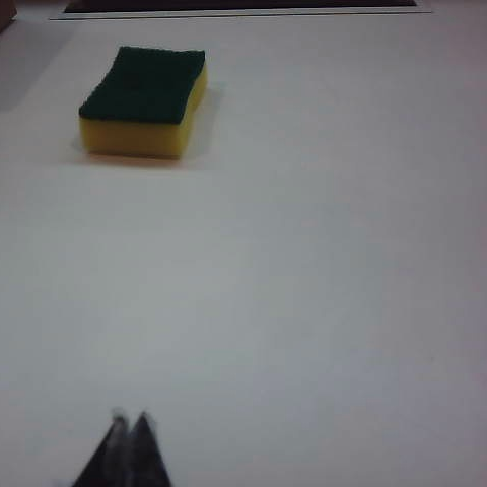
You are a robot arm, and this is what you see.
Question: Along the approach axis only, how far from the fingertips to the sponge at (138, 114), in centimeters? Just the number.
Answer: 23.7

